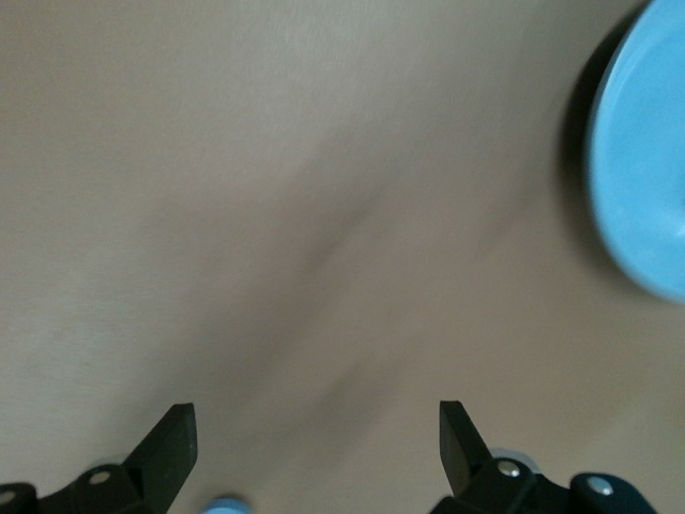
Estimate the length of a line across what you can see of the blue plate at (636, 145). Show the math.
Physical size ≈ 14.0 cm
Edge pixels: (636, 23), (636, 282)
Size in the image = 282 − 23 = 259 px
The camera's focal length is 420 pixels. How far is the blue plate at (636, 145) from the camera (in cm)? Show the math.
Depth = focal length × physical size ÷ size in the image = 420 × 14.0 ÷ 259 = 22.7 cm
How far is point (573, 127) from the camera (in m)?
0.238
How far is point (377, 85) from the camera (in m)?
0.218
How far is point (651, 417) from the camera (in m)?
0.300
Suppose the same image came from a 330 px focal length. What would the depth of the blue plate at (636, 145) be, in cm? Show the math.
Depth = focal length × physical size ÷ size in the image = 330 × 14.0 ÷ 259 = 17.8 cm
